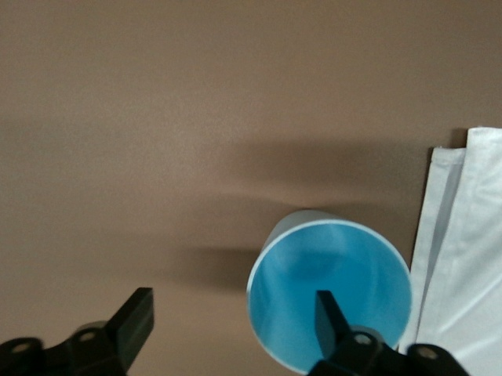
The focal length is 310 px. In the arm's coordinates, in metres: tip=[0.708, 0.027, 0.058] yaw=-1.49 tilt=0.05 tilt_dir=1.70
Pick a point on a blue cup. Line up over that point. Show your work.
Blue cup: at (314, 251)
Where the gripper would land: (244, 267)
Gap right in the image ≈ 0.052 m
Gap up in the image ≈ 0.013 m
Image right, in the arm's axes = (cos(yaw), sin(yaw)) = (cos(-1.49), sin(-1.49)) = (0.081, -0.997)
Image up, in the arm's axes = (-sin(yaw), cos(yaw)) = (0.997, 0.081)
Move = gap right × image right + gap up × image up = 0.052 × (0.081, -0.997) + 0.013 × (0.997, 0.081) = (0.017, -0.051) m
Target = tip + move = (0.708, 0.027) + (0.017, -0.051) = (0.725, -0.024) m
Length of the move = √(0.017² + (-0.051)²) = 0.054 m
Lined up before the move (within 0.02 m)? 0.054 ≥ 0.02, so no
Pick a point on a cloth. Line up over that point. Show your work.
Cloth: at (457, 256)
Where the gripper would land: (244, 267)
Gap right in the image ≈ 0.153 m
Gap up in the image ≈ 0.009 m
Image right, in the arm's axes = (cos(yaw), sin(yaw)) = (cos(-1.49), sin(-1.49)) = (0.081, -0.997)
Image up, in the arm's axes = (-sin(yaw), cos(yaw)) = (0.997, 0.081)
Move = gap right × image right + gap up × image up = 0.153 × (0.081, -0.997) + 0.009 × (0.997, 0.081) = (0.021, -0.152) m
Target = tip + move = (0.708, 0.027) + (0.021, -0.152) = (0.729, -0.125) m
Length of the move = √(0.021² + (-0.152)²) = 0.153 m
Lined up before the move (within 0.02 m)? 0.153 ≥ 0.02, so no
